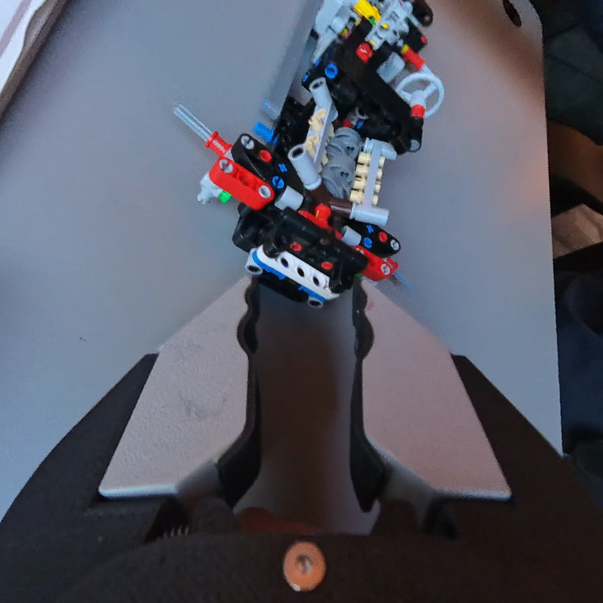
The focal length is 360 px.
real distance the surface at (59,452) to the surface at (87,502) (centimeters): 1.4
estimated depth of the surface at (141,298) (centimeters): 13.2
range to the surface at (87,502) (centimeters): 6.0
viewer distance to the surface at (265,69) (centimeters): 19.6
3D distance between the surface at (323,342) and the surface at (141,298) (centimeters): 8.0
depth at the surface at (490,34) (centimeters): 37.4
